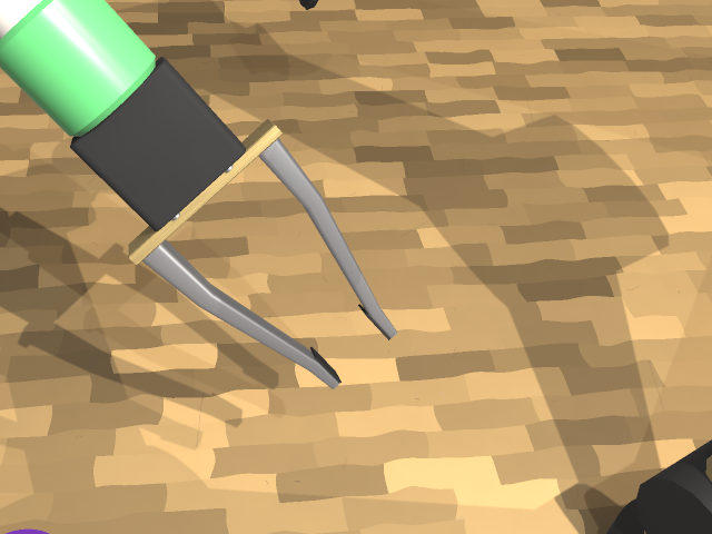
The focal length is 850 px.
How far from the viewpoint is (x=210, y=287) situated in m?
0.426

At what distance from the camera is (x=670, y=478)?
0.476 m

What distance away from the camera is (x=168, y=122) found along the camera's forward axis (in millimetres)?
383

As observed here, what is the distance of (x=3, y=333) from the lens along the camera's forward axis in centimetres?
65.8

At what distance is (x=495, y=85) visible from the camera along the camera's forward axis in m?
0.936

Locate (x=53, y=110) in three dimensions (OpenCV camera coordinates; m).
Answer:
(-0.132, -0.068, 0.365)

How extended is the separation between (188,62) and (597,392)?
0.553 metres

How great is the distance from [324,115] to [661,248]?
0.354m

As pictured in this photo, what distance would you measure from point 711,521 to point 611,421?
19.3cm

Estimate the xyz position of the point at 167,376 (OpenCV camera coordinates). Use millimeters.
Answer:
(-144, 84, 643)

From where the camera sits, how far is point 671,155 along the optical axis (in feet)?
2.874

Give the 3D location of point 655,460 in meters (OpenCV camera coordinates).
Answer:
(0.220, 0.142, 0.629)

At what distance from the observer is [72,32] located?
349mm

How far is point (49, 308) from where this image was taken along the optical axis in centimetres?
67.8

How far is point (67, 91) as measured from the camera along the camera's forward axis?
0.356m

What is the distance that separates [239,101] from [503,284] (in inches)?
13.52
